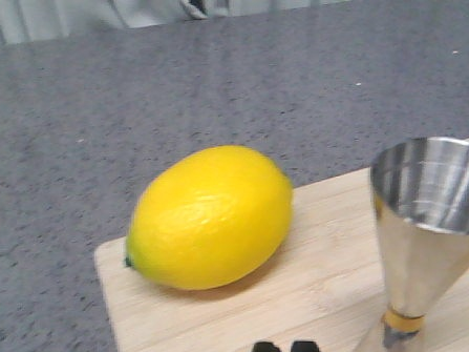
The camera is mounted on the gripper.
The span of the lemon at x=212, y=218 from edge to edge is 3.3 in.
The camera sees the lemon at x=212, y=218 at a depth of 9.2 in.
